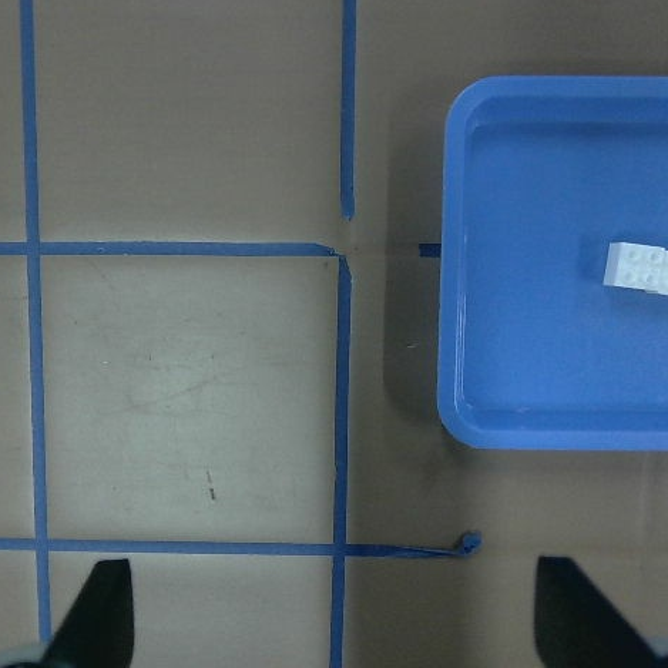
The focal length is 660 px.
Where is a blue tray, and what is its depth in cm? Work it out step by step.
Pixel: (569, 165)
Endpoints: (588, 77), (588, 447)
Size in the image = 447 − 77 = 370 px
True size ≈ 26.3 cm
Depth = focal length × true size ÷ size in the image = 660 × 26.3 ÷ 370 = 46.9 cm
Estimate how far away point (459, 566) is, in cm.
53.0
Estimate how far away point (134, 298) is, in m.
0.514
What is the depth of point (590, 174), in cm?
49.3
